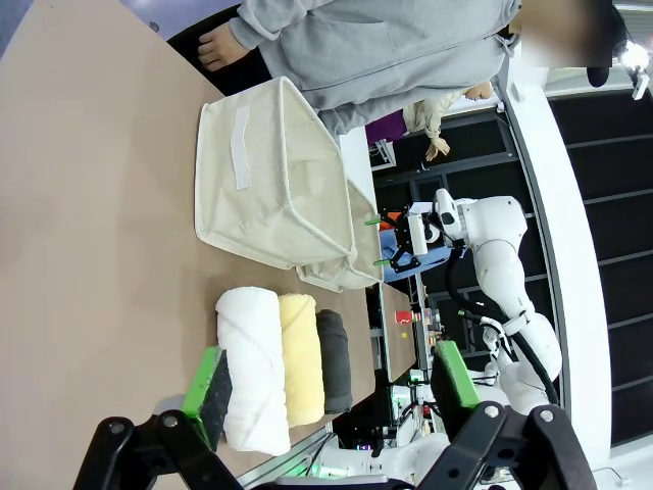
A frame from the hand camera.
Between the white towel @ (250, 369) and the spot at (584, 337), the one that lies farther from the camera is the spot at (584, 337).
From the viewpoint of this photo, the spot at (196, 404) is 10.4 centimetres away.
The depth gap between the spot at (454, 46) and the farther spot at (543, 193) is 282.5 centimetres.
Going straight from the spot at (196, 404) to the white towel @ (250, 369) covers 33.4 centimetres.
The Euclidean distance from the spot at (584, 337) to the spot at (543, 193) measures 158.1 centimetres.
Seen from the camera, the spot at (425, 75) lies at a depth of 73.6 centimetres.
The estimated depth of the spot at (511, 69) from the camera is 348.3 centimetres.
